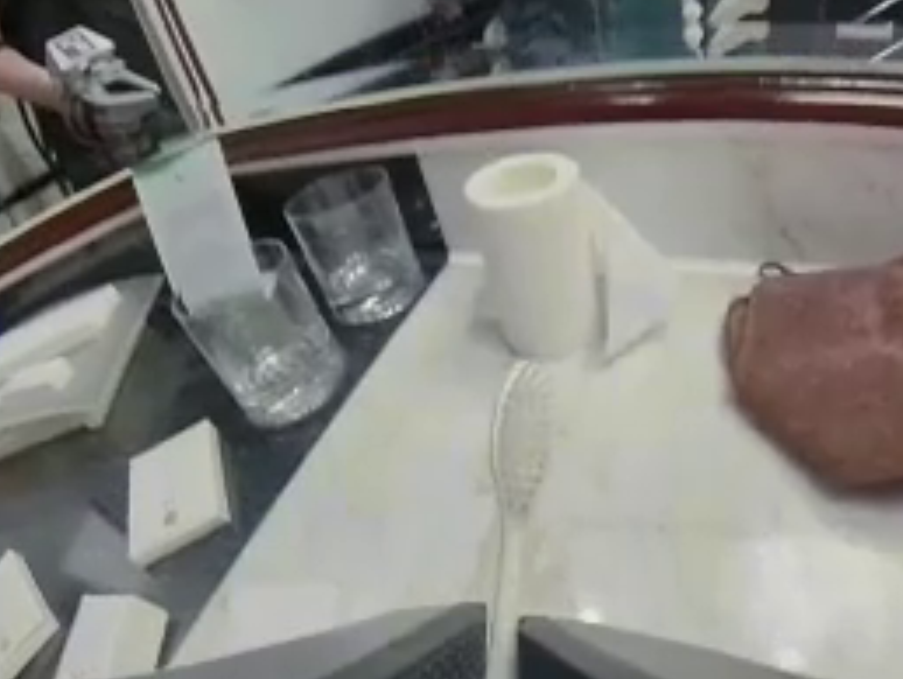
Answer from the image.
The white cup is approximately 5.7 cm in width.
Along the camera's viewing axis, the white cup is 27.2 cm out.
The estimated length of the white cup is 11.7 cm.
